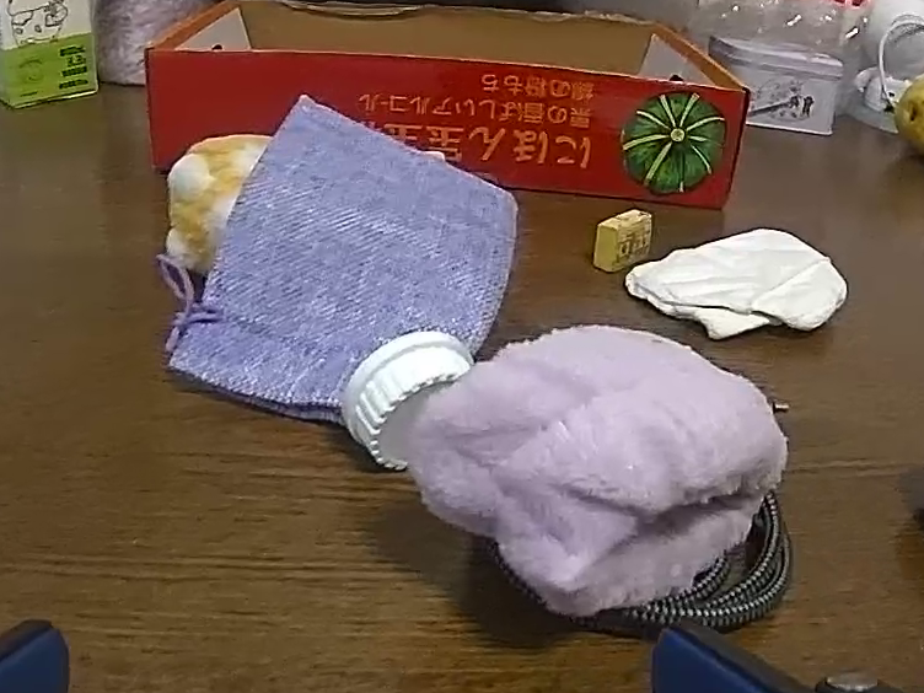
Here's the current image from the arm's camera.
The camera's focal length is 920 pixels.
true width of the woven lilac pouch @ (355, 240) (millimeters) ... 92
farther from camera (the woven lilac pouch @ (355, 240) vs the white bottle cap @ (382, 390)) ... woven lilac pouch
farther of the red cardboard box @ (614, 107) and the fluffy lilac towel @ (614, 462) ... red cardboard box
